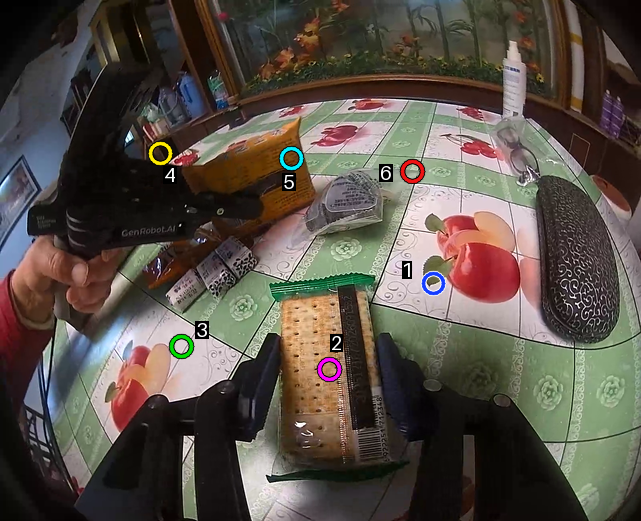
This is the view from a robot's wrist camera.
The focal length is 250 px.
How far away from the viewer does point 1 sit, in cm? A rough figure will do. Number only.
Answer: 14
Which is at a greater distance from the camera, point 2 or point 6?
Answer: point 6
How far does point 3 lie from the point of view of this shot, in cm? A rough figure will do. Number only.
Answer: 15
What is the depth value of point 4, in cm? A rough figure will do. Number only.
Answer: 162
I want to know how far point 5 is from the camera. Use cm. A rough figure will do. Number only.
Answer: 17
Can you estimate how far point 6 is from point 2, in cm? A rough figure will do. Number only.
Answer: 21
